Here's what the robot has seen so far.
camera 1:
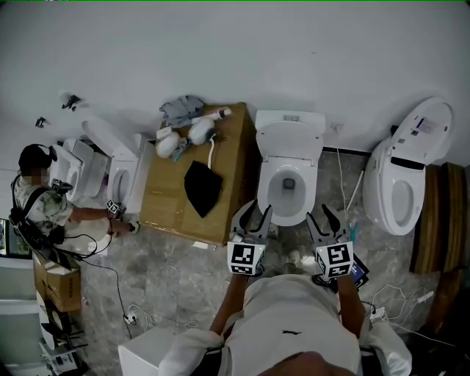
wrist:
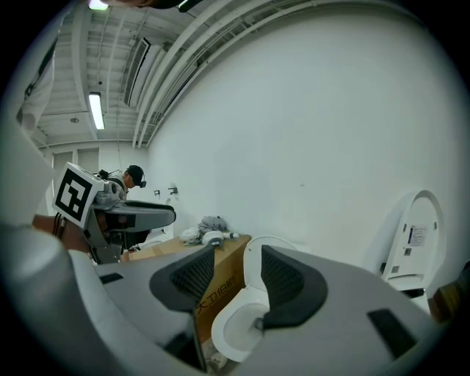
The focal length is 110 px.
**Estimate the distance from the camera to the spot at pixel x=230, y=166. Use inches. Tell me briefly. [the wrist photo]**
Roughly 35.9 inches from the viewpoint.

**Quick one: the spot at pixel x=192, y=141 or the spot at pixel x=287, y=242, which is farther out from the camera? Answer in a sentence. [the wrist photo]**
It would be the spot at pixel x=192, y=141.

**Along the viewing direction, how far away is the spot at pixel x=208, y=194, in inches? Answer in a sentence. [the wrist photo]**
It's roughly 45.1 inches from the lens.

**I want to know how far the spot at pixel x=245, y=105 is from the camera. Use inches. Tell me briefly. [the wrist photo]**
About 29.4 inches from the camera.

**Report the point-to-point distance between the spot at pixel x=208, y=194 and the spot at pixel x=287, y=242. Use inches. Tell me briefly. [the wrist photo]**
35.0 inches or so.

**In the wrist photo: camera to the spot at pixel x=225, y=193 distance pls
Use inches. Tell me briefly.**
38.6 inches or so.

